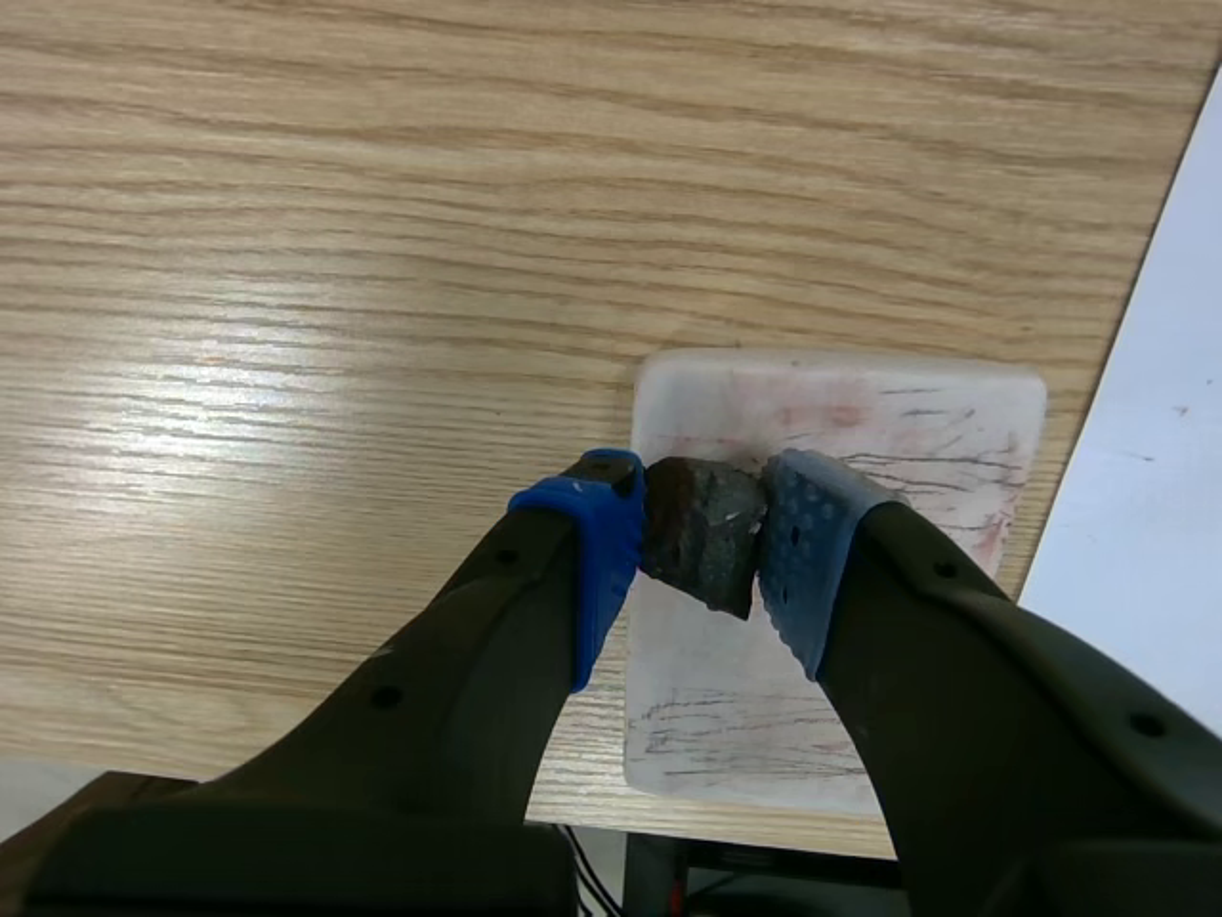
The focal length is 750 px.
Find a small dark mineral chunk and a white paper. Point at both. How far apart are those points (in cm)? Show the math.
Small dark mineral chunk: pixel (697, 535), depth ≈ 13.9 cm
White paper: pixel (1165, 421), depth ≈ 12.2 cm
Difference in the image plane ≈ 7.8 cm
Depth difference = 13.9 − 12.2 = 1.7 cm
Total distance = √(difference in the image plane² + depth difference²) = √(7.8² + 1.7²) = 8.0 cm
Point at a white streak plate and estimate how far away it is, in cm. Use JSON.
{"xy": [917, 430], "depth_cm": 11.5}
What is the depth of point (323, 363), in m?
0.13
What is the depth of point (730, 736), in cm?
14.8
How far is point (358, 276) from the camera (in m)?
0.12
